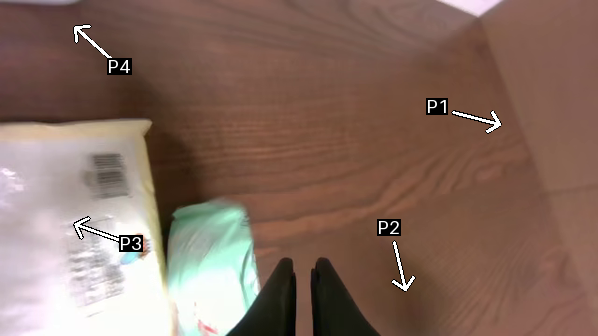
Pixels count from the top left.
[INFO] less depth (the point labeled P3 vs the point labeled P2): The point labeled P3.
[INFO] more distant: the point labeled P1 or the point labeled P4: The point labeled P1.
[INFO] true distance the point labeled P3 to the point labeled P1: 69 centimetres.
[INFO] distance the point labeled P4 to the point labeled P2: 37 centimetres.
